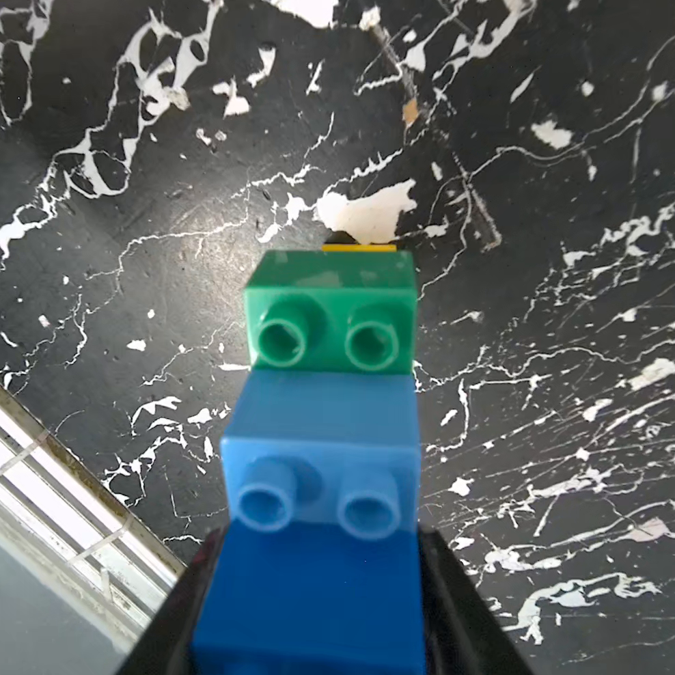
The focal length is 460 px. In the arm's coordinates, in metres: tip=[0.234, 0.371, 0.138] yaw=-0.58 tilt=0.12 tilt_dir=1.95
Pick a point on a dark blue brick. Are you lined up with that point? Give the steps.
Dark blue brick: pixel (313, 592)
Going straight down, the gripper lands at: (356, 299)
Offset right in the picture ≈ 0.000 m
Offset up in the picture ≈ 0.019 m (measured parallel to the ground, though from here the point appears below the landing spot)
Picture right, in the arm's axes = (cos(yaw), sin(yaw)) = (cos(-0.58), sin(-0.58)) = (0.836, -0.548)
Picture up, in the arm's axes = (-sin(yaw), cos(yaw)) = (0.548, 0.836)
Move = offset right · picture right + offset up · picture up = 0.000 · (0.836, -0.548) + 0.019 · (0.548, 0.836) = (0.010, 0.016) m
Goal = tip + move = (0.234, 0.371) + (0.010, 0.016) = (0.244, 0.387) m
Length of the move = √(0.010² + 0.016²) = 0.019 m
Lined up (within 0.02 m)? 0.019 < 0.02, so yes
